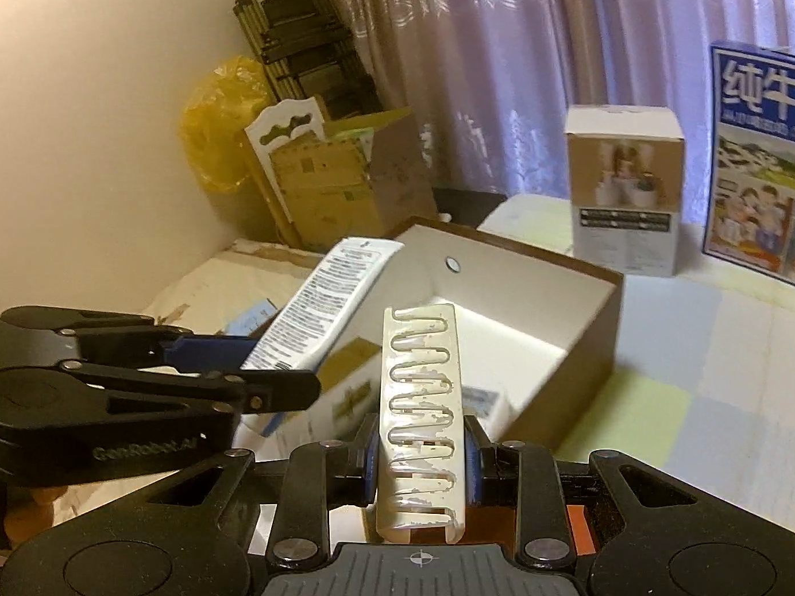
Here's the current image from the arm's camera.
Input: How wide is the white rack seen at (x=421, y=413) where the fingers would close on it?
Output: ~2.5 cm.
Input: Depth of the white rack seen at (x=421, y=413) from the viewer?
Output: ~12.8 cm.
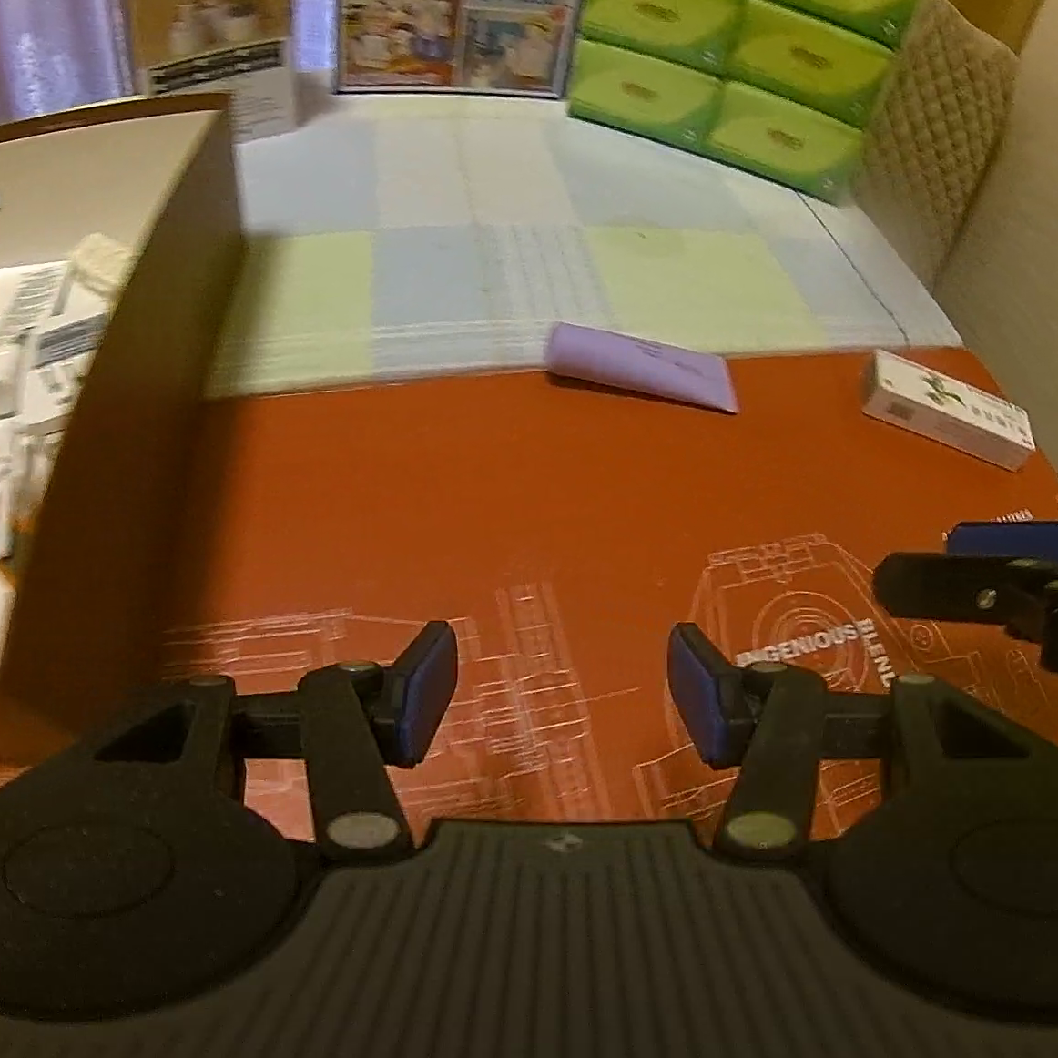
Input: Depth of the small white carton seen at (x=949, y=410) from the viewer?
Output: ~38.0 cm.
